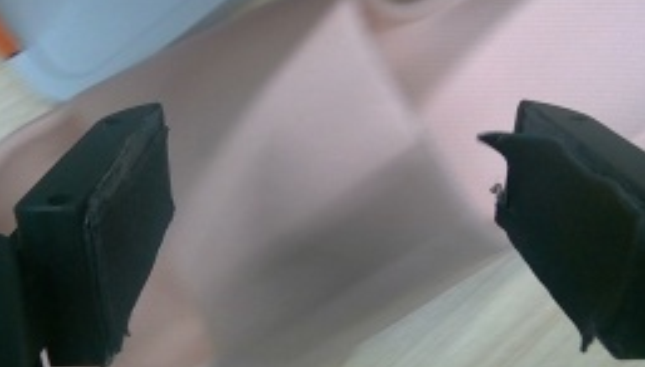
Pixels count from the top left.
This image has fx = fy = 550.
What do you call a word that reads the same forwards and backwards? A word that reads the same in both directions is called a palindrome.
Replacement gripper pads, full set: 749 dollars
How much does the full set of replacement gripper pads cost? The full set of replacement gripper pads costs 749 dollars.
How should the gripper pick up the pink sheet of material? Pinch a raised fold or a loose edge gently, then lift slowly so it doesn't slip or get pulled out of shape.
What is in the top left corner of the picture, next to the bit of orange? A pale blue, smooth object, possibly a plastic container
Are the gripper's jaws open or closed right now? The gripper is open, with a wide gap between its two black jaws.
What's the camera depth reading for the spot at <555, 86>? 8.1 inches
